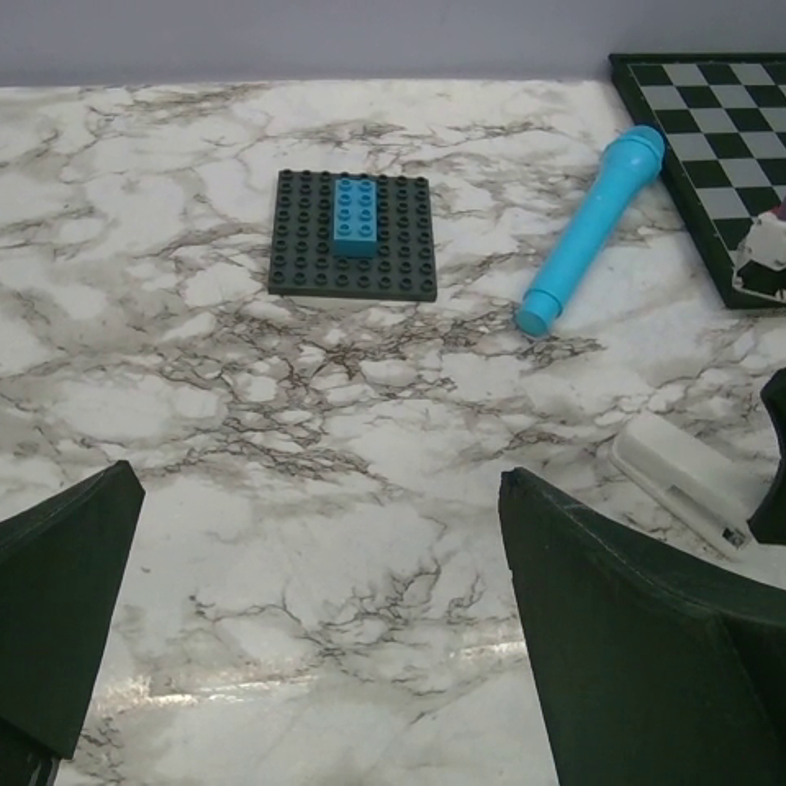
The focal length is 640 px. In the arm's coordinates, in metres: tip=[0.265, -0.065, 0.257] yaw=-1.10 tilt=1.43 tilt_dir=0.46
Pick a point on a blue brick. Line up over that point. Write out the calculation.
Blue brick: pixel (356, 216)
Spot straight below the gripper: (308, 664)
Error right in the image ≈ 0.027 m
Error up in the image ≈ 0.314 m
Image right, in the arm's axes = (cos(yaw), sin(yaw)) = (cos(-1.10), sin(-1.10)) = (0.454, -0.891)
Image up, in the arm's axes = (-sin(yaw), cos(yaw)) = (0.891, 0.454)
Move = error right × image right + error up × image up = 0.027 × (0.454, -0.891) + 0.314 × (0.891, 0.454) = (0.292, 0.118) m
Target = tip + move = (0.265, -0.065) + (0.292, 0.118) = (0.557, 0.053) m
Distance to move = √(0.292² + 0.118²) = 0.315 m
Lined up before moving (within 0.02 m)? 0.315 ≥ 0.02, so no
